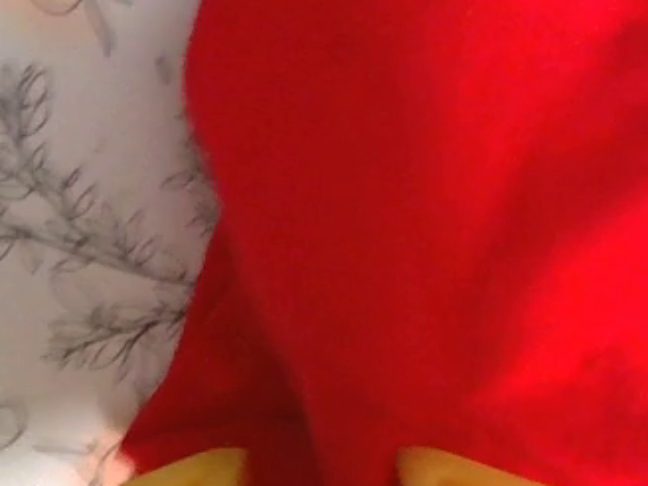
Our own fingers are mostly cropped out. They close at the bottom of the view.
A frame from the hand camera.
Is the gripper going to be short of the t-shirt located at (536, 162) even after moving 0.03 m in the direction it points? Yes.
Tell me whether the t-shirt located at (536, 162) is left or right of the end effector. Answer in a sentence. In the photo, the t-shirt located at (536, 162) is found to the right of the gripper.
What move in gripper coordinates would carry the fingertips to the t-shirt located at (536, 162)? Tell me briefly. Go 0.034 m right, 0.025 m up and 0.041 m forward.
